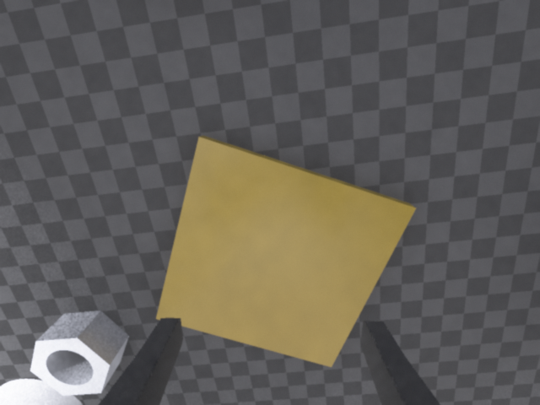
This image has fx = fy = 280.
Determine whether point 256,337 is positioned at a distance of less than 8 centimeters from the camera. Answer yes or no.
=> No
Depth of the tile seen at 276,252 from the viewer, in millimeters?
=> 139 millimeters
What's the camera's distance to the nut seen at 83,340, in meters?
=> 0.145 meters
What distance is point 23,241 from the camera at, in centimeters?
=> 14.9 centimeters
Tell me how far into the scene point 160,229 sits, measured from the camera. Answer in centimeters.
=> 14.4 centimeters
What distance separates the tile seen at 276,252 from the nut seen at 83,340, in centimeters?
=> 10.9 centimeters
